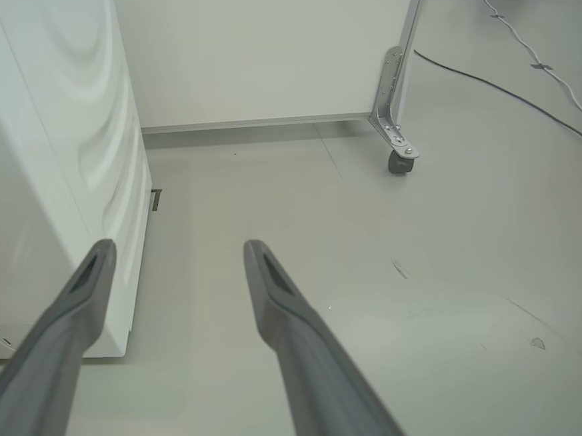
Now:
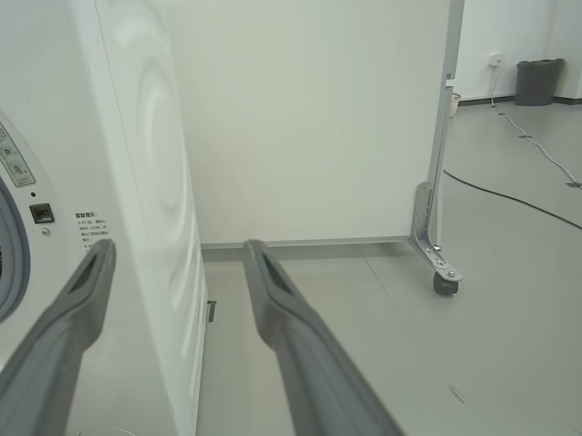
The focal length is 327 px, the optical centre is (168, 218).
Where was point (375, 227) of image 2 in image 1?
[335, 103]
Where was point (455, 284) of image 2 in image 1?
[410, 162]
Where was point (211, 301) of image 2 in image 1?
[155, 190]
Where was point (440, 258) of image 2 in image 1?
[399, 135]
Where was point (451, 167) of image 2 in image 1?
[420, 46]
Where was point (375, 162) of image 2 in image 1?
[345, 19]
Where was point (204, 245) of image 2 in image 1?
[145, 128]
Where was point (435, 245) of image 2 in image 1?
[395, 124]
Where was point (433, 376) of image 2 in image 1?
[377, 253]
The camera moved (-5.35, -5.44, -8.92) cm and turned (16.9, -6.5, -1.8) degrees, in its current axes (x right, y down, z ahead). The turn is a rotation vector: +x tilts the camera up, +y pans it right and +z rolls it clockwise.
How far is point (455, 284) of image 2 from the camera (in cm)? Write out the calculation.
Same point in image 1: (410, 162)
Lens distortion: too large to triangulate
Depth by eye ≈ 70.0 cm
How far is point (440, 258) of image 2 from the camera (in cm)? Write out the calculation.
Same point in image 1: (399, 135)
Lens distortion: too large to triangulate
Depth by eye ≈ 76.2 cm
